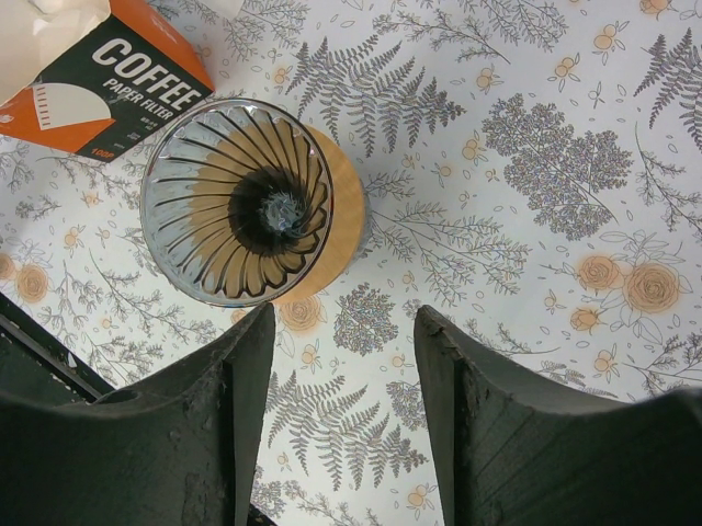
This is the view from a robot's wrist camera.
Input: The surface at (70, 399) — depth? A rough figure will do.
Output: Approximately 43 cm.
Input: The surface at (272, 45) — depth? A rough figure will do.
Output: Approximately 39 cm.
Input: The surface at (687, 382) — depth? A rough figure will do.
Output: Approximately 33 cm.
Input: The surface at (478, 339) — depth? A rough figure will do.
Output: Approximately 36 cm.
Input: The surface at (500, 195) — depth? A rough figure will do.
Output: Approximately 35 cm.
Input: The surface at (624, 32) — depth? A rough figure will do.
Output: Approximately 33 cm.
